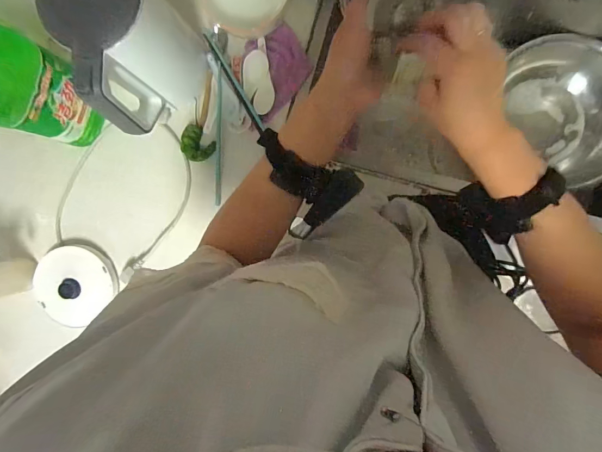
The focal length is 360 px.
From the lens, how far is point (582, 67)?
70.7 cm

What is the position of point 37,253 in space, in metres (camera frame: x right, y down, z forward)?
(-0.494, 0.051, 0.672)

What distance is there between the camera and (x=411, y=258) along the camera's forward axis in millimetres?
351

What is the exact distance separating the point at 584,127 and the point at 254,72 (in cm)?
68.9

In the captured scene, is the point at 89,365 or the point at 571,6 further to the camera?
the point at 571,6

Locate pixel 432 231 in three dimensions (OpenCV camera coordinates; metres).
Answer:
(0.145, 0.005, 0.403)

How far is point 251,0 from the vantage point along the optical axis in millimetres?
582

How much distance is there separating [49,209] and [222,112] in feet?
1.245

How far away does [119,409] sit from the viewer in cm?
16.1

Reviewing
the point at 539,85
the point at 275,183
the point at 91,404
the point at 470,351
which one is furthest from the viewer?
the point at 539,85

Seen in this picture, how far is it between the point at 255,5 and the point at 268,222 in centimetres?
42.1

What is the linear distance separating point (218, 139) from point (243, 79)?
10.9 cm

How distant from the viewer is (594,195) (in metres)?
0.771

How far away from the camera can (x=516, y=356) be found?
0.250m

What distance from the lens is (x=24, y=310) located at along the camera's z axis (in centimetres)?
63.8

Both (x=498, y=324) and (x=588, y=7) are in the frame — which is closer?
(x=498, y=324)

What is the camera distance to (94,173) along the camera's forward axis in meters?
0.668

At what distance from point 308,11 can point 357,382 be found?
608mm

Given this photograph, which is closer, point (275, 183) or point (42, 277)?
point (275, 183)

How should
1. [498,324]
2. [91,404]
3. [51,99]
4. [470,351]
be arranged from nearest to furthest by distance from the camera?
1. [91,404]
2. [470,351]
3. [498,324]
4. [51,99]

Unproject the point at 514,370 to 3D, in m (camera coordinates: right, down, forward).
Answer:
(0.139, 0.094, 0.239)

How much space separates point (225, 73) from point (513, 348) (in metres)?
0.553

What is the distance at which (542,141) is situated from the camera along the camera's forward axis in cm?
82.1
